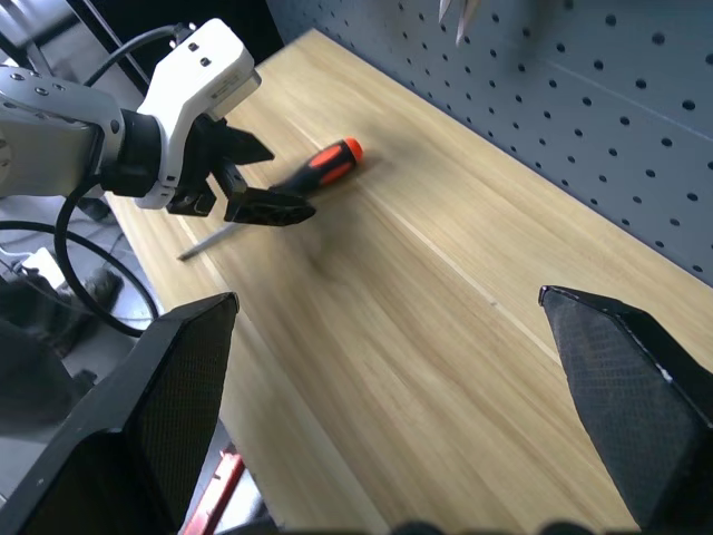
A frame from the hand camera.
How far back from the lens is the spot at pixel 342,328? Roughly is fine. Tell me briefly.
Roughly 12 inches.
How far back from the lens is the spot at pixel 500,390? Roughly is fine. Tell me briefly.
Roughly 10 inches.
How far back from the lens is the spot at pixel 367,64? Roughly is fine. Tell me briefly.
Roughly 18 inches.
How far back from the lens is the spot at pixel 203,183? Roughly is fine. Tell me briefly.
Roughly 11 inches.
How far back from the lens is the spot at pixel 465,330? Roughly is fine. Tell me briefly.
Roughly 11 inches.
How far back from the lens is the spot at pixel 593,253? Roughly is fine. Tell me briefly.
Roughly 12 inches.
